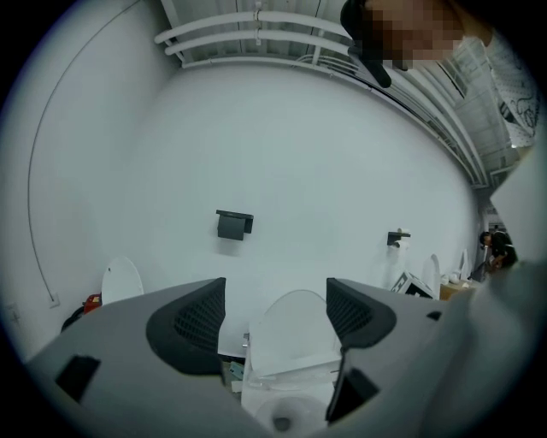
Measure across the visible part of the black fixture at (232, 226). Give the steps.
Actual size ≈ 12.4 cm
Edge pixels: (231, 238), (235, 212)
Apparent size = √((235 - 231)² + (238 - 212)²) = 26 px
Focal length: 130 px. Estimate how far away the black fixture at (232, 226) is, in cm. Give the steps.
Depth = focal length × actual size / apparent size = 130 × 12.4 / 26 = 62.0 cm
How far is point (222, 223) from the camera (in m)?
0.596
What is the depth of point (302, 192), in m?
0.728
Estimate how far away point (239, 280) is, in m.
0.682
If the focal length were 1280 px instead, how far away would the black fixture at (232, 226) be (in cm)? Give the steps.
Depth = focal length × actual size / apparent size = 1280 × 12.4 / 26 = 610.5 cm
